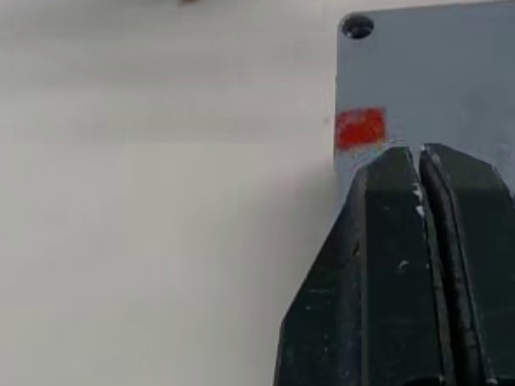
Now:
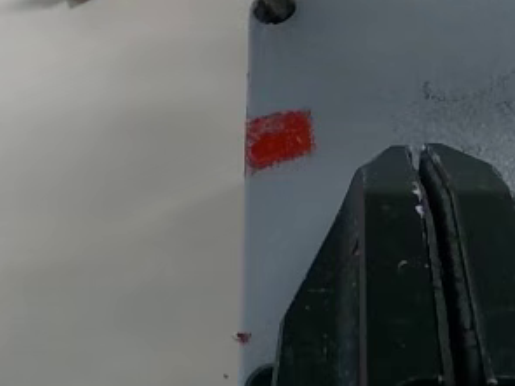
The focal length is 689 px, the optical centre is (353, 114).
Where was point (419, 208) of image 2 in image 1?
on the gripper
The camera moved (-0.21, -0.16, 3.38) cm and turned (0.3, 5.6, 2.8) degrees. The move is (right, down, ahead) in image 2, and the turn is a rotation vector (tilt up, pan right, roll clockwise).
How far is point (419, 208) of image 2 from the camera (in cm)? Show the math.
In image 1: it moves with the camera, so can't triangulate
Depth ≈ 7.2 cm
